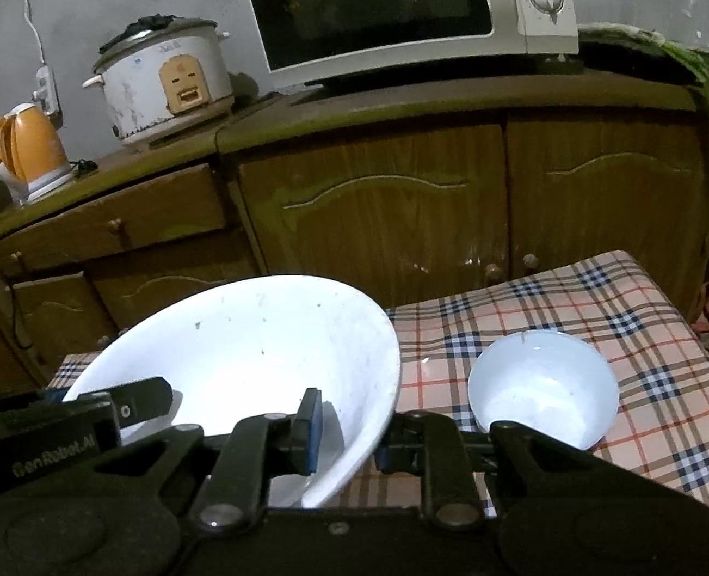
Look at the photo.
Prompt: Depth reading at pixel x=57, y=226?
Response: 60.9 cm

Prompt: Hey, which is nearer the camera, pixel x=447, y=235 or pixel x=90, y=306?
Response: pixel x=447, y=235

Prompt: In three-dimensional space, how far apart are pixel x=90, y=306 and pixel x=57, y=226?
Response: 19.1 cm

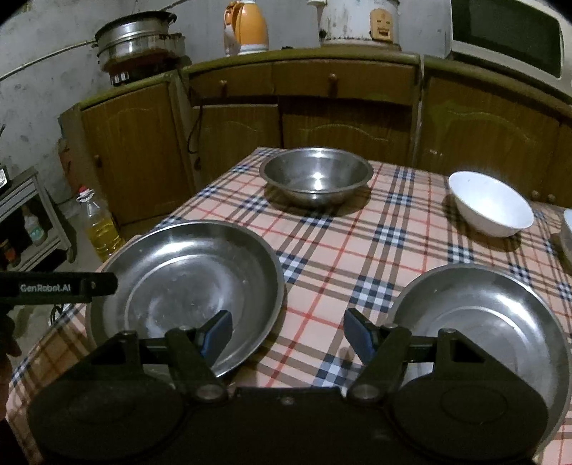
Prompt: Depth reading at pixel x=393, y=402?
Response: 4.9 cm

Prompt: Hey, which is nearer the camera, pixel x=279, y=246 or pixel x=232, y=25?
Response: pixel x=279, y=246

Prompt: In three-dimensional space, how far apart are pixel x=232, y=25 and pixel x=94, y=324?
Response: 90.1 cm

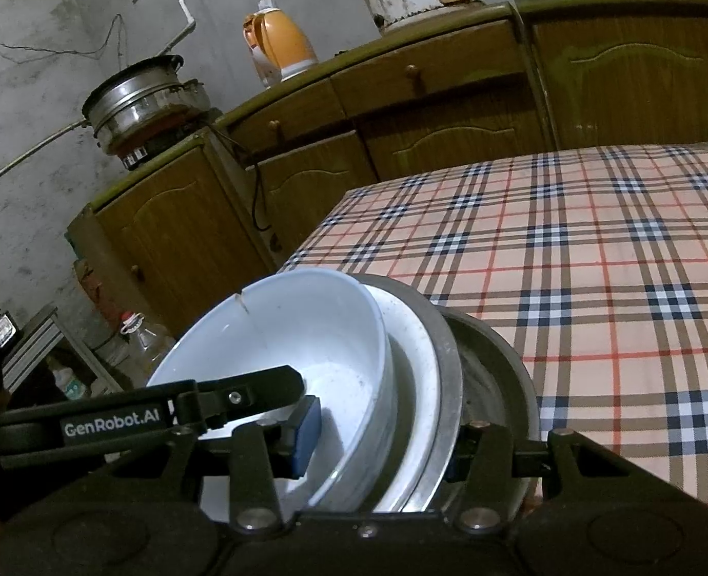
Prompt: Depth reading at pixel x=597, y=197?
Response: 32.5 cm

Prompt: Hey, which is nearer the camera, pixel x=502, y=413 or pixel x=571, y=86?
Response: pixel x=502, y=413

Prompt: In three-dimensional space, how far apart are pixel x=614, y=141 and pixel x=571, y=86?
Response: 12.1 cm

